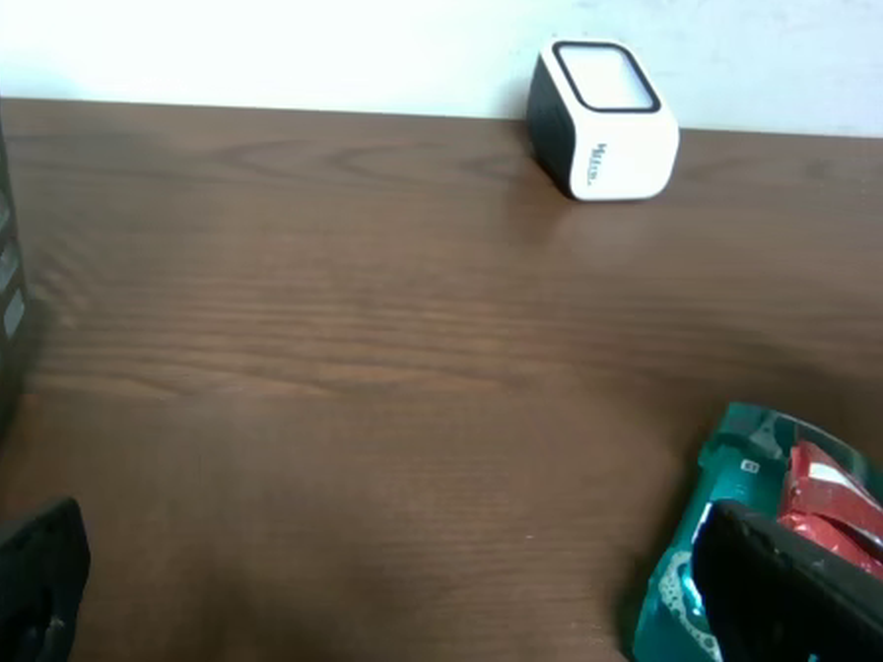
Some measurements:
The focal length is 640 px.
the teal pack approach-axis distance ahead of gripper (mm) = 135
the teal pack left-right relation to gripper = right
